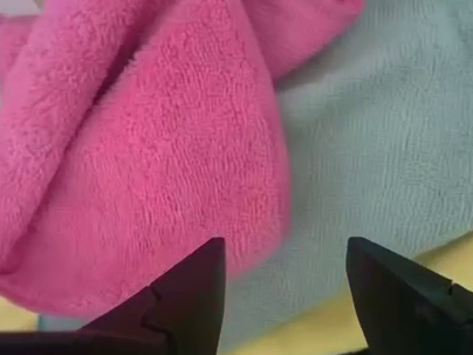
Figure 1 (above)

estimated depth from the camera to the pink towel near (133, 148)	0.150 m
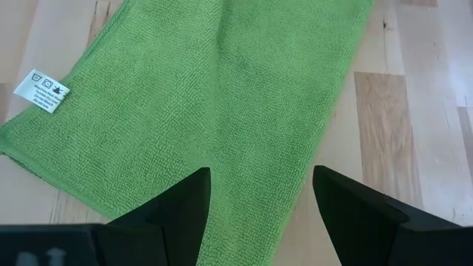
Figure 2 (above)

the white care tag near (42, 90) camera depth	0.171 m
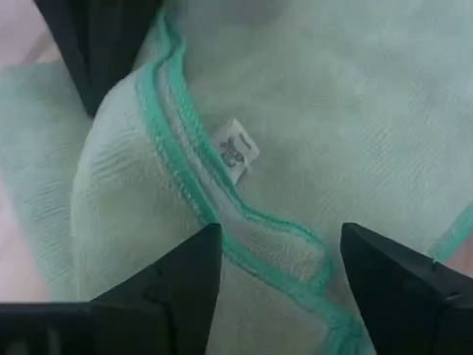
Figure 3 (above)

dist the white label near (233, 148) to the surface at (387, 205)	0.068 m
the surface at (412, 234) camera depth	0.121 m
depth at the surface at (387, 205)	0.127 m
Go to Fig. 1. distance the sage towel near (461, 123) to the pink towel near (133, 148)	0.120 m
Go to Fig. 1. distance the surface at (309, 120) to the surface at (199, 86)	0.042 m
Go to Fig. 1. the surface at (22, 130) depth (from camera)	0.156 m
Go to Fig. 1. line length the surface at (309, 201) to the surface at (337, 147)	0.024 m
